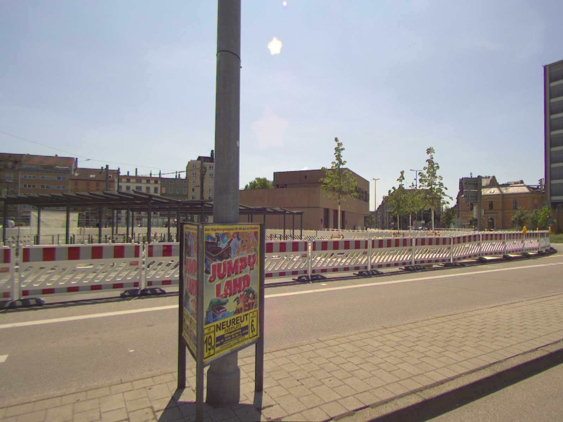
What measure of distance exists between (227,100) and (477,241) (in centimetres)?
1449

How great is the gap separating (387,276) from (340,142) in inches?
396

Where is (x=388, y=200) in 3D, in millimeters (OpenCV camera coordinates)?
(8462, -781, 27283)

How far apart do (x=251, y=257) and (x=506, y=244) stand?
663 inches

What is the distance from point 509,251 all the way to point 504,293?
1157 cm

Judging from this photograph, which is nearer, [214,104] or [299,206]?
[214,104]

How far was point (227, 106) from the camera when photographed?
99.4 inches

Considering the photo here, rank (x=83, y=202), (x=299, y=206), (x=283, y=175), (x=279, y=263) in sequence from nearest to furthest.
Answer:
(x=279, y=263) → (x=83, y=202) → (x=299, y=206) → (x=283, y=175)

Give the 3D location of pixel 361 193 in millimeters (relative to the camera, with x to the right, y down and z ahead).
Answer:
(10821, -2286, 46570)

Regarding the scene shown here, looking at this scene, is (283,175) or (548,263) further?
(283,175)

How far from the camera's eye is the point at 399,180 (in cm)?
2660

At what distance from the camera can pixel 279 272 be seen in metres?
9.19

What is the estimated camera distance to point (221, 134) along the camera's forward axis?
2.52 m

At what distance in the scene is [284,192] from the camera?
31.4m

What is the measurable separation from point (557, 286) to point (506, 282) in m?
0.96

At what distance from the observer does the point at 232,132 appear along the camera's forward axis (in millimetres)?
2584

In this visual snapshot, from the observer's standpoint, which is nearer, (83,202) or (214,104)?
(214,104)

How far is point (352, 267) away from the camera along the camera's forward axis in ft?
34.0

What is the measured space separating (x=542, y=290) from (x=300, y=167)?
34.2 metres

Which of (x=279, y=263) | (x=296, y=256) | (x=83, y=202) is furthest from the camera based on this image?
(x=83, y=202)

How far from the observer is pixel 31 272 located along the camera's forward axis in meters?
11.1

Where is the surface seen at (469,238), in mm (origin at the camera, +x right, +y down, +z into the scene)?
(7567, 1069, 13867)

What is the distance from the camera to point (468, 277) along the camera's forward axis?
9.14 meters
